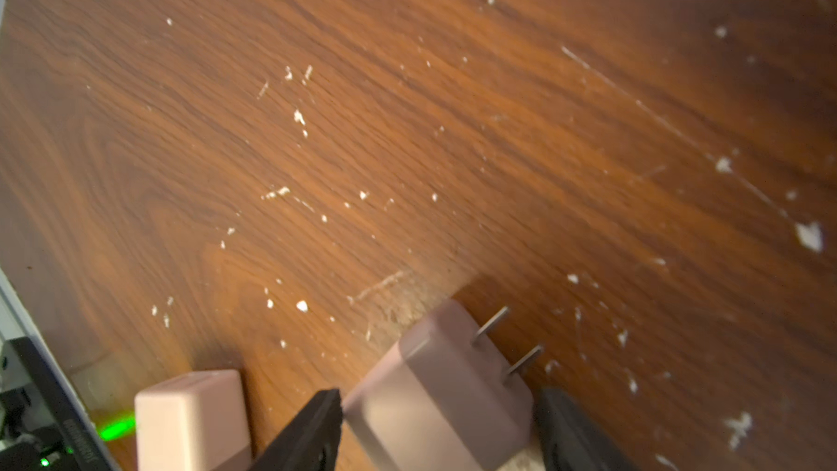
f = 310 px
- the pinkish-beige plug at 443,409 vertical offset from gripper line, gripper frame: 0.5 in up
